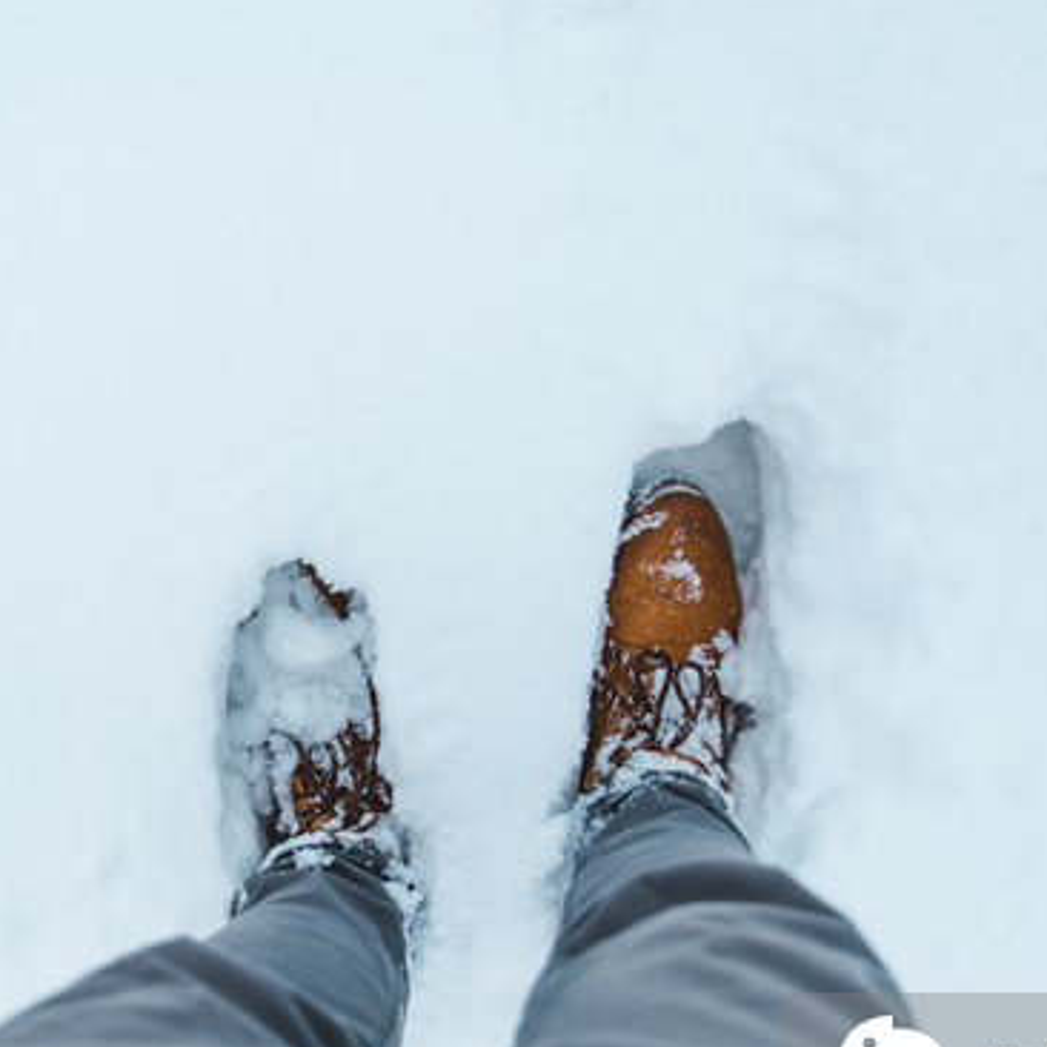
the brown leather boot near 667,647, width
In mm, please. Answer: I'd put it at 91 millimetres.
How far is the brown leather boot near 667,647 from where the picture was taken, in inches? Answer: Looks like 37.0 inches.
